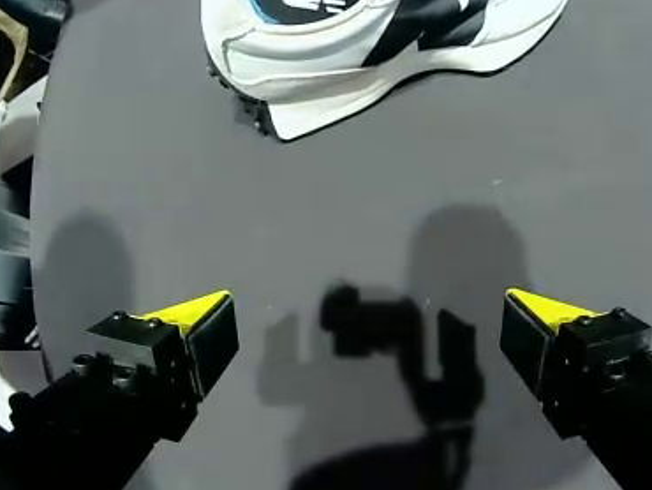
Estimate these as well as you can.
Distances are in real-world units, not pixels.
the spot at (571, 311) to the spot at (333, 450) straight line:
7.3 in.
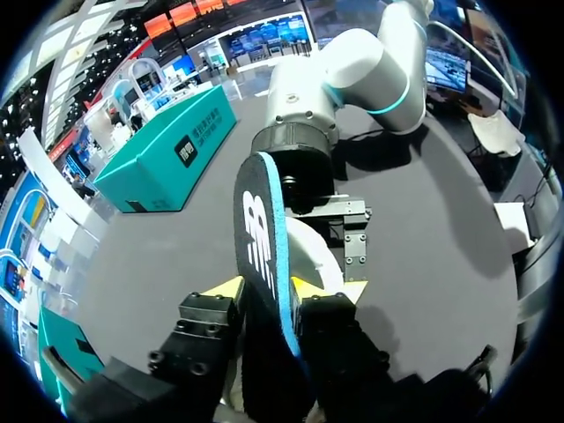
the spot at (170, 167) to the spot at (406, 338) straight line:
17.4 in.
